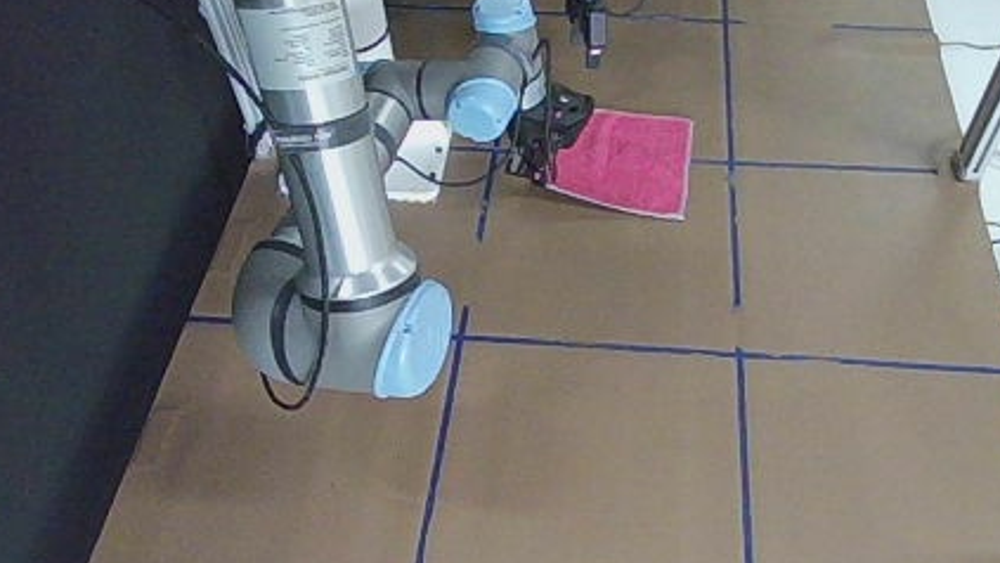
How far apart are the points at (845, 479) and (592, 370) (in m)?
0.366
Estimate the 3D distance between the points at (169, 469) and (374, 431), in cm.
26.3
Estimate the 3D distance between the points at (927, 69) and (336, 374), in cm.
130.1
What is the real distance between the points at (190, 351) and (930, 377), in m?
1.041
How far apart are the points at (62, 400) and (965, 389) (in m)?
1.204
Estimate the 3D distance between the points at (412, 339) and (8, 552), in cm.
63.0
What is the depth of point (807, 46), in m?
1.649
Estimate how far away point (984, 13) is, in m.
1.887
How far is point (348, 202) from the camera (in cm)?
77.7
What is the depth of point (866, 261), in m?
1.342
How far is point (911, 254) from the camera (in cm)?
135.0
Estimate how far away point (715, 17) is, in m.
1.699
